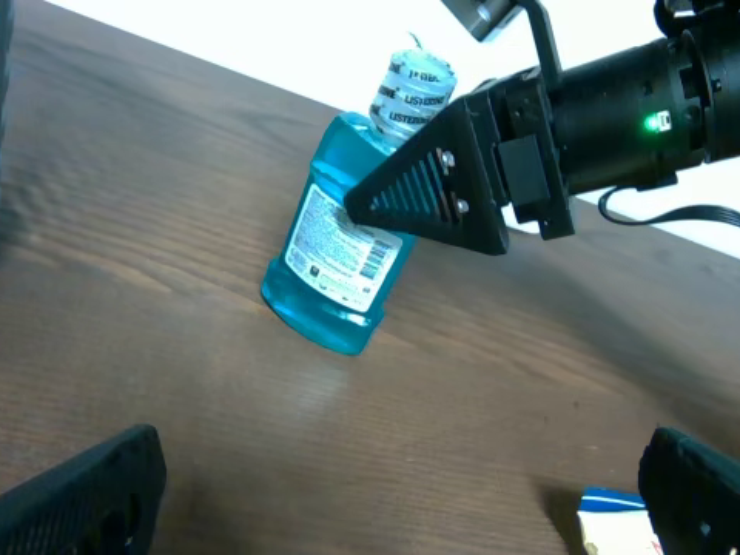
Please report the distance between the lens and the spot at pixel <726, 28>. About 18.1 centimeters
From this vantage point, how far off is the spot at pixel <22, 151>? About 34.4 centimeters
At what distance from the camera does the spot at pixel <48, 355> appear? About 24.9 centimeters
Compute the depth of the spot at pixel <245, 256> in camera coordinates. About 34.8 centimeters
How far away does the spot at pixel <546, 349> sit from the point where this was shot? About 39.5 centimeters
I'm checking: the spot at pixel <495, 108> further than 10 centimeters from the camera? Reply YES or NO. YES
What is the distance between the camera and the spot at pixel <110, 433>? About 23.1 centimeters
